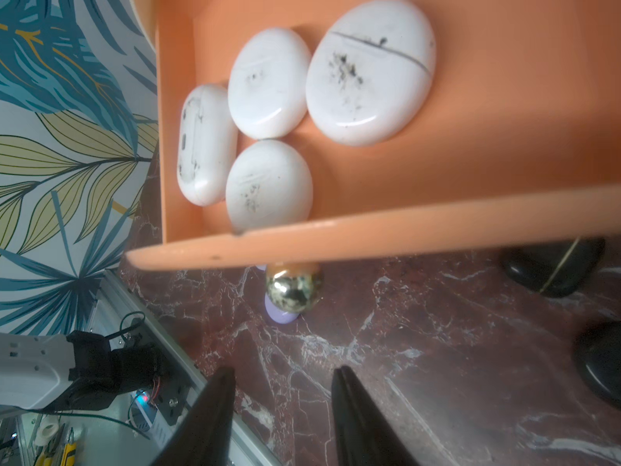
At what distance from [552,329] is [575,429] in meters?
0.058

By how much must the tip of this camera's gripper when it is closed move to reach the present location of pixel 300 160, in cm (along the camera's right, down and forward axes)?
(0.5, -8.0, 2.3)

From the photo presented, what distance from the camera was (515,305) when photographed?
22.0 cm

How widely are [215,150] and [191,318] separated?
1.139ft

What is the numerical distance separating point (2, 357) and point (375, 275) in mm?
403

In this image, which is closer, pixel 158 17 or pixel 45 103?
pixel 158 17

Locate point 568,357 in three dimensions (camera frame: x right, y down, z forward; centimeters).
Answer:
(17.5, 7.9, 20.3)

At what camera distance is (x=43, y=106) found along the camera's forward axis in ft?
1.431

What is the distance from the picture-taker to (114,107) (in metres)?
0.529

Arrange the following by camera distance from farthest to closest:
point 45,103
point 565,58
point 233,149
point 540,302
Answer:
point 45,103 → point 540,302 → point 233,149 → point 565,58

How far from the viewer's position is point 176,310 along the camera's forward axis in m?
0.429

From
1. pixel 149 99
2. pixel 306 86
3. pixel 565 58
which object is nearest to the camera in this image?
pixel 565 58

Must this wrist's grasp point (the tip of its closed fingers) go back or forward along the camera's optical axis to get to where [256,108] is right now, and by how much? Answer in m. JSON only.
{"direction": "forward", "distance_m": 0.025}

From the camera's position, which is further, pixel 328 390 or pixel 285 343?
pixel 285 343

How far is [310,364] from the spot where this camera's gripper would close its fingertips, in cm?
21.6

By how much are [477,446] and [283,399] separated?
0.182 m

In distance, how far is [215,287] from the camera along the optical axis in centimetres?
39.0

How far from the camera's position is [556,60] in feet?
0.286

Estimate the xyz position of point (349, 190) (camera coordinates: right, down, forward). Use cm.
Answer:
(1.6, -1.8, 11.7)

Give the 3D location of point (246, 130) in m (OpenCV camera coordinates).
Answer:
(-0.032, -0.047, 0.124)

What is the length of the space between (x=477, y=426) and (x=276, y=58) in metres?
0.275

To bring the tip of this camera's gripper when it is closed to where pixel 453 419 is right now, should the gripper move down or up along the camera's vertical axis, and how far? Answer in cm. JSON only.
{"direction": "down", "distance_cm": 9.0}

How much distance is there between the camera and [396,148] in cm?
10.9

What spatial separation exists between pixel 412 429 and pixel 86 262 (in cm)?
69.5

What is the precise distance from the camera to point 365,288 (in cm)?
27.7

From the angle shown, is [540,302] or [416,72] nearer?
[416,72]

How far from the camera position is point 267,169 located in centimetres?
11.5
